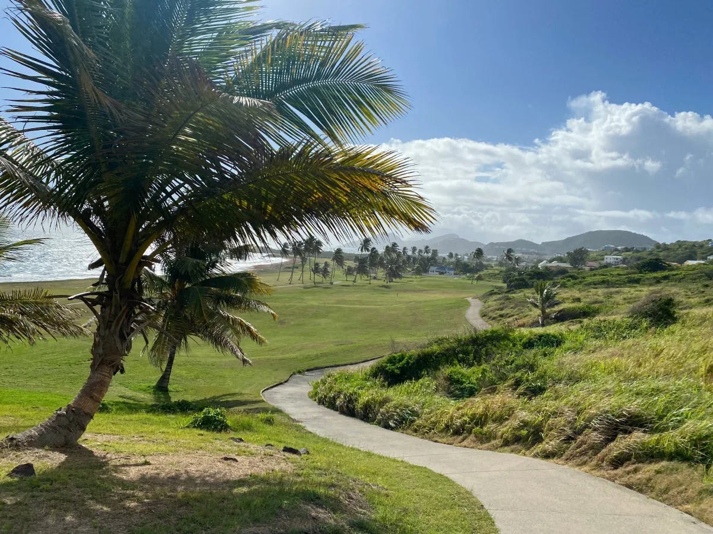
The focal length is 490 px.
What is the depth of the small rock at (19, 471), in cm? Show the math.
Endpoints: (7, 474), (34, 469)
Real span ~ 27.7 cm
Span in pixels = sqrt((34 - 7)**2 + (474 - 469)**2) = 27 px
Depth = focal length * real span / span in pixels = 490 * 27.7 / 27 = 502.7 cm
